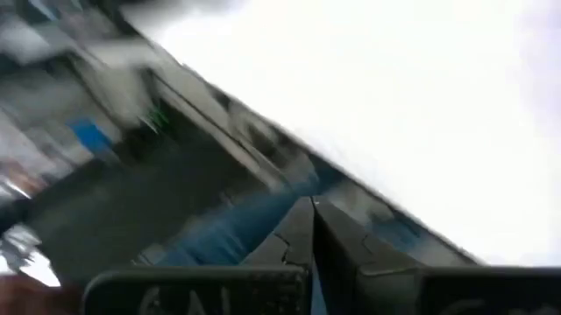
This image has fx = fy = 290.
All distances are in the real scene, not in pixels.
Length of the straight line joining the spot at (407, 161) and the spot at (232, 93)? Answer in a sentence.
A straight line from the spot at (407, 161) to the spot at (232, 93) would be 26.8 cm long.

Which one is deeper in the image, the spot at (177, 42) or the spot at (448, 58)? Answer in a sentence.
Of the spot at (448, 58) and the spot at (177, 42), the camera is farther from the spot at (177, 42).

Determine the distance from the spot at (448, 58) to the spot at (347, 20). Answer in a sentence.
Measured point to point, the spot at (448, 58) and the spot at (347, 20) are 7.6 cm apart.

